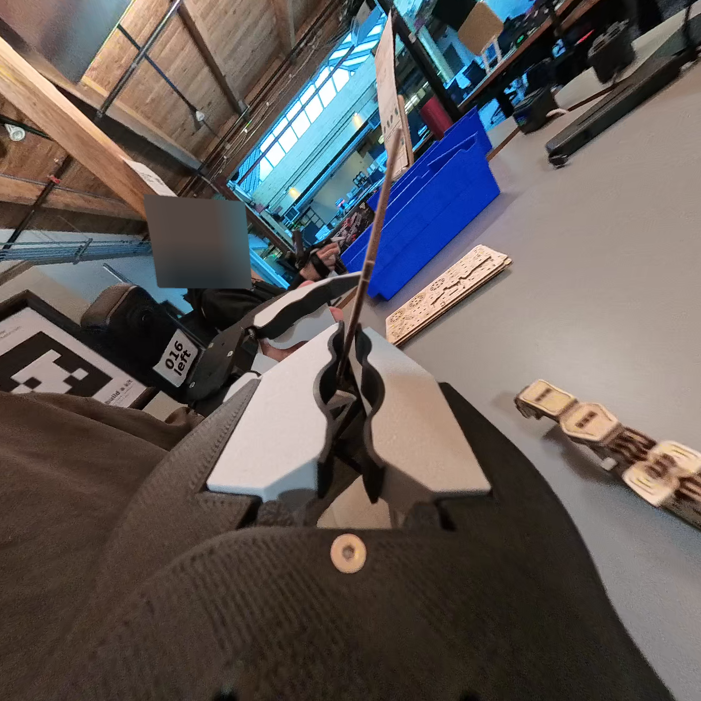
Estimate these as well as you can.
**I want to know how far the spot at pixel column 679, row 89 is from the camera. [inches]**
12.6 inches

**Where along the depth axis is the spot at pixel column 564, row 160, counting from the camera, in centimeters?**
39.1 centimeters

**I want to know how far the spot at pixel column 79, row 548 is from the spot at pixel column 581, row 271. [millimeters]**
433 millimeters

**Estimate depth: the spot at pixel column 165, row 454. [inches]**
11.9 inches

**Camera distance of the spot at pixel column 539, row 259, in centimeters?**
29.8 centimeters

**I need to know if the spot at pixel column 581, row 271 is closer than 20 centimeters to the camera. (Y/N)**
N

